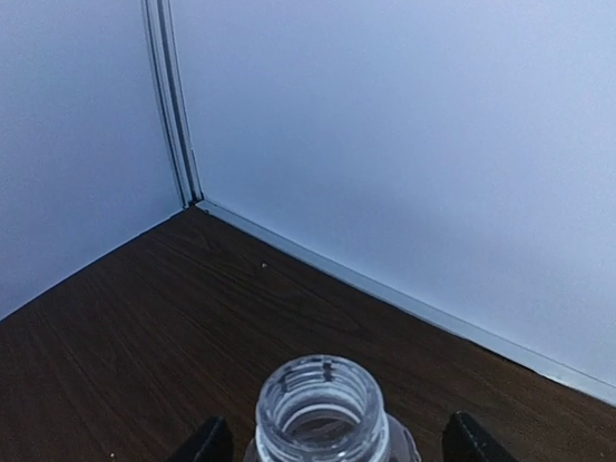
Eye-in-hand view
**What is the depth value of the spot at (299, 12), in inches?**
Depth: 12.8 in.

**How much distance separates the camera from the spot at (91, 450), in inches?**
Somewhere near 9.7 in.

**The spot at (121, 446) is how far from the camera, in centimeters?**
About 25.1 cm.

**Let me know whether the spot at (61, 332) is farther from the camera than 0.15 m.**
yes

